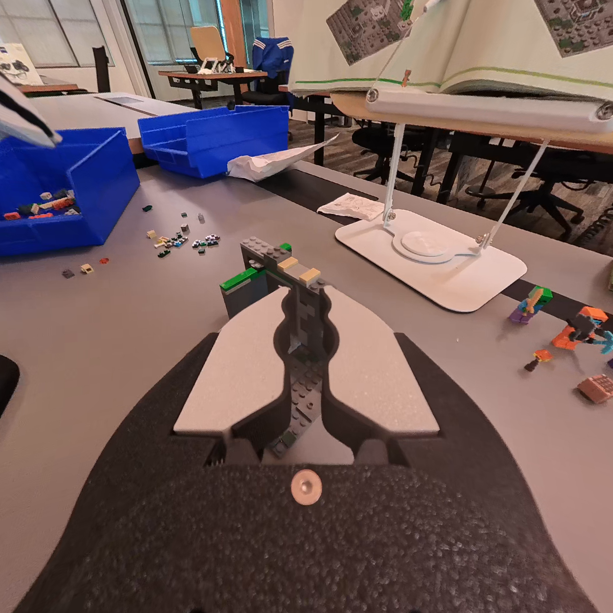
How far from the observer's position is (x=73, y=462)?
0.584ft

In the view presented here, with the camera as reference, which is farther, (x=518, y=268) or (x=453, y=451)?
(x=518, y=268)

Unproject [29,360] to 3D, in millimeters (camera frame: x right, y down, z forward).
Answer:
(-256, 50, 238)

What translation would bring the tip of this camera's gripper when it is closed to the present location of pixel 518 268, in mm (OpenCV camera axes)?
(273, -40, 188)

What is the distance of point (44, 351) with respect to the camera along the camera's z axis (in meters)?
0.246

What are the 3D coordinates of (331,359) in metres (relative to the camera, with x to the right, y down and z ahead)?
(0.008, 0.017, 0.084)

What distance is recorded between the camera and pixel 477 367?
0.761ft

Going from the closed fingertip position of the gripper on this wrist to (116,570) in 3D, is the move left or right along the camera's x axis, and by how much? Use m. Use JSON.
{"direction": "left", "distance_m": 0.030}

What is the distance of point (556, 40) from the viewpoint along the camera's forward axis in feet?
0.625

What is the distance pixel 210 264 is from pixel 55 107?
1.287 meters

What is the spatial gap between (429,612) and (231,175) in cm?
67.8

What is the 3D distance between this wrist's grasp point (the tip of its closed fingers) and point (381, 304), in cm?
16.9

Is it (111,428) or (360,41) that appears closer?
(111,428)

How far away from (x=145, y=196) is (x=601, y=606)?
0.718m

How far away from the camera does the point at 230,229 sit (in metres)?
0.419

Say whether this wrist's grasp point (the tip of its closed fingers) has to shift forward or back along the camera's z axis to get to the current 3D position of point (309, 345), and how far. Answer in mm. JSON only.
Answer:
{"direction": "forward", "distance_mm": 91}

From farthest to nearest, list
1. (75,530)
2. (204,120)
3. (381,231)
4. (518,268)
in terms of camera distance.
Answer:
(204,120) → (381,231) → (518,268) → (75,530)

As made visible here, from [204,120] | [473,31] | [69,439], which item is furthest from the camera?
[204,120]

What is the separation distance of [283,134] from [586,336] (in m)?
0.696

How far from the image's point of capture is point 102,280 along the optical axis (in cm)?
32.4

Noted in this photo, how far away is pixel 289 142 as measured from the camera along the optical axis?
3.841 meters

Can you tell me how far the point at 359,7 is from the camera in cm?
26.8

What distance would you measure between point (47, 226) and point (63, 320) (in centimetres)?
15.5

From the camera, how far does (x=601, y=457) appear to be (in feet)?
0.587

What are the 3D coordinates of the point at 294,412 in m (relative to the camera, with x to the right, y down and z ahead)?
(-0.010, 0.082, 0.200)

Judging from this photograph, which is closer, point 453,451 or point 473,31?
point 453,451

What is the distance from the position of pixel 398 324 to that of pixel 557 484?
0.156 metres
